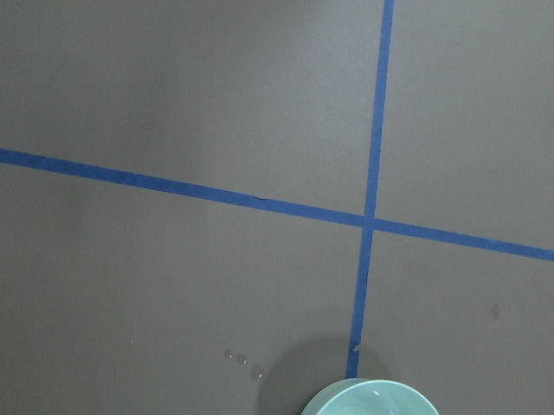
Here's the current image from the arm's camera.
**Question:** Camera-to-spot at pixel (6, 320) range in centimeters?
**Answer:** About 28.0 cm

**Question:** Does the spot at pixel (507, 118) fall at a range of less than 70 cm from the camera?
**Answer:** Yes

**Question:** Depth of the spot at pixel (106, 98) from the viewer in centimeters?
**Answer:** About 31.0 cm

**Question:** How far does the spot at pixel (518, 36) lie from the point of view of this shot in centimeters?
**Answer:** About 40.4 cm

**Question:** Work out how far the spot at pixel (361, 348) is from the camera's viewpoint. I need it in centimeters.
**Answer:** About 33.4 cm

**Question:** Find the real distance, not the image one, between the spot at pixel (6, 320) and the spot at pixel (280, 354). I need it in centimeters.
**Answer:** About 20.0 cm

